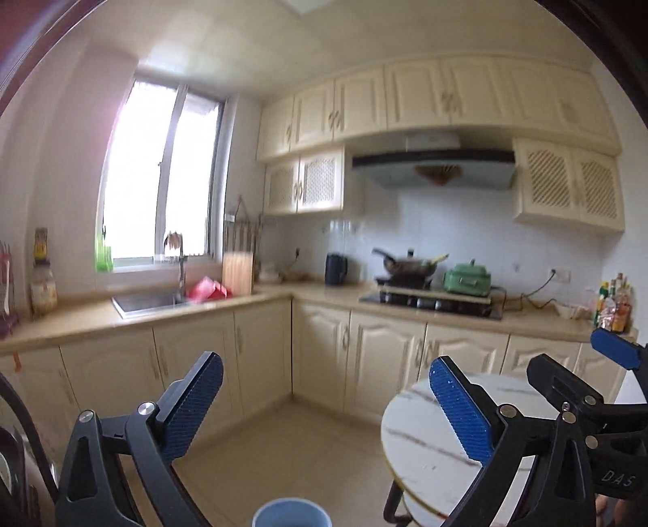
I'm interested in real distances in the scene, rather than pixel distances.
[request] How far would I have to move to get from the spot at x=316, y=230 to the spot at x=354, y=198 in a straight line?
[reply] 0.53 metres
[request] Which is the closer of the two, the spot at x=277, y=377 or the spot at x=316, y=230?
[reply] the spot at x=277, y=377
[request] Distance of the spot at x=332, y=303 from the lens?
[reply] 1.47 metres
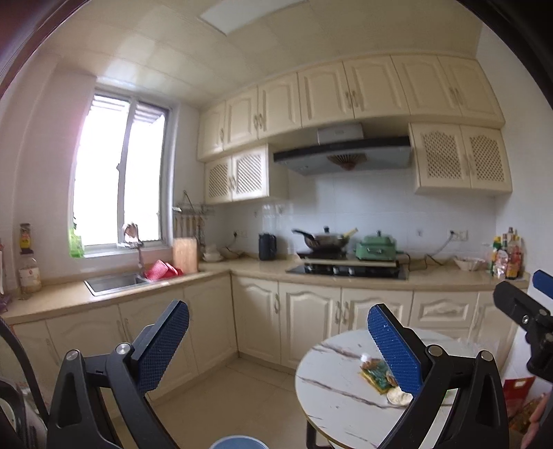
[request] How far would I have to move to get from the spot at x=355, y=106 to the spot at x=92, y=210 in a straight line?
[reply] 2.09 metres
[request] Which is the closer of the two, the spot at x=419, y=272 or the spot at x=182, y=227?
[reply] the spot at x=419, y=272
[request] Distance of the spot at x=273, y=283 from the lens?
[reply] 1.45 metres
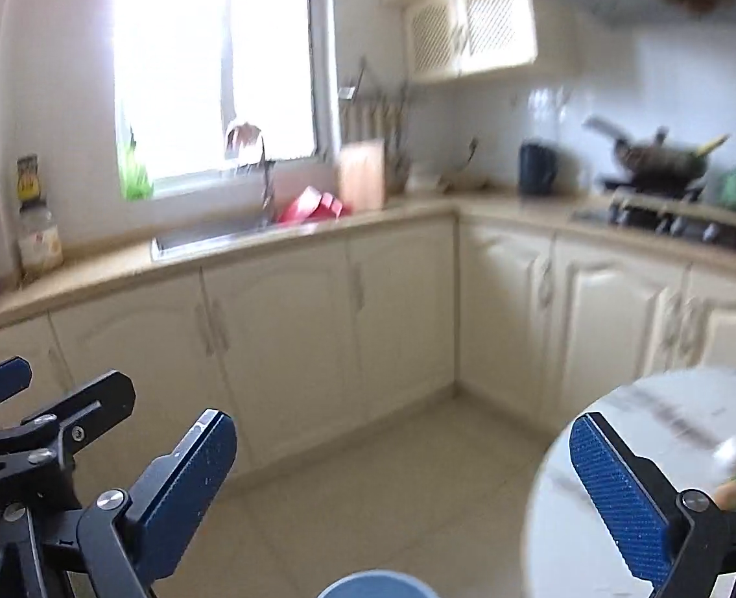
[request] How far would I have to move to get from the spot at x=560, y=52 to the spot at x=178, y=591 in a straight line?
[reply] 2.15 metres
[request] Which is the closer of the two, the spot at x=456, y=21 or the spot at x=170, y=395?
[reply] the spot at x=170, y=395
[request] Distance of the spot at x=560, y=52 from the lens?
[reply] 1.18 metres
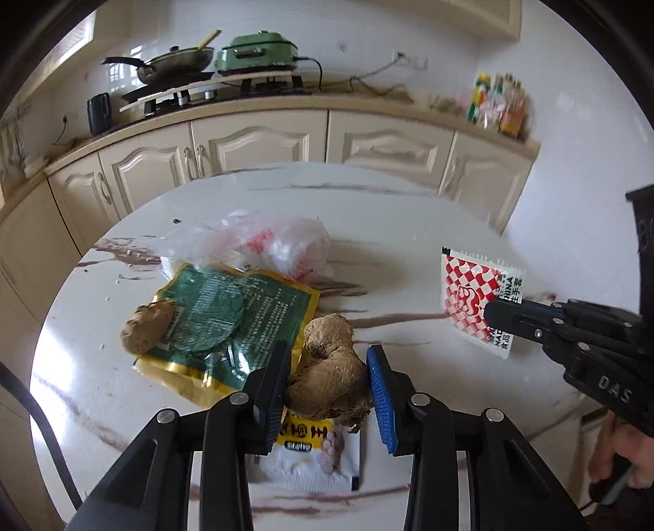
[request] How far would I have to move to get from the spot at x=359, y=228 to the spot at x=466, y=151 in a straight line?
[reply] 0.78 metres
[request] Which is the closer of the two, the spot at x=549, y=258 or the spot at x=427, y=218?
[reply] the spot at x=427, y=218
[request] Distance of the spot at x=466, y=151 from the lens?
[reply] 0.72 metres
